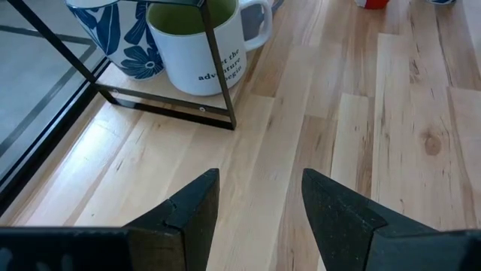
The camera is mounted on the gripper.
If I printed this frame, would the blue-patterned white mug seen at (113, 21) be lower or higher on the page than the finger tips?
Higher

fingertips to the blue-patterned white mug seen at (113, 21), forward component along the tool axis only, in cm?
Roughly 16.6cm

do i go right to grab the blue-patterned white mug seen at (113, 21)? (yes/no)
No

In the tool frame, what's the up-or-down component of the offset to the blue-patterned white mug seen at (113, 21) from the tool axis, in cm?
8.2cm up

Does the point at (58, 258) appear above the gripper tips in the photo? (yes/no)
No

